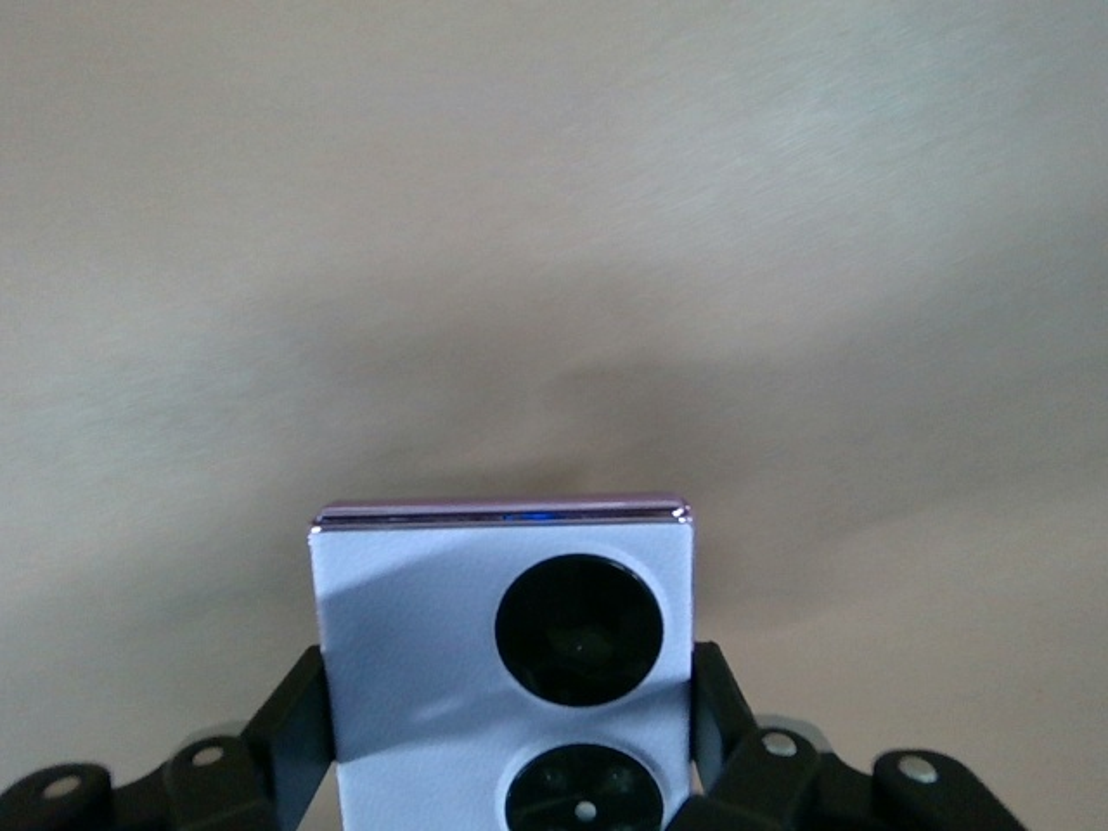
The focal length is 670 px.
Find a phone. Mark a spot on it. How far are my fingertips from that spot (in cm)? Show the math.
Where the fingertips would meet: pixel (514, 662), depth ≈ 16.4 cm
Phone: pixel (506, 641), depth ≈ 12.9 cm
Ahead = object depth − fingertip depth = 12.9 − 16.4 = -3.5 cm
Right of the fingertips ≈ 0.1 cm
Down from the fingertips ≈ -1.7 cm
Straight-line distance = √(ahead² + right² + down²) = √((-3.5)² + 0.1² + (-1.7)²) = 3.9 cm
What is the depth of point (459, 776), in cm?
13.6
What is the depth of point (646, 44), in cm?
18.6
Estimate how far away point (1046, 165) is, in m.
0.19
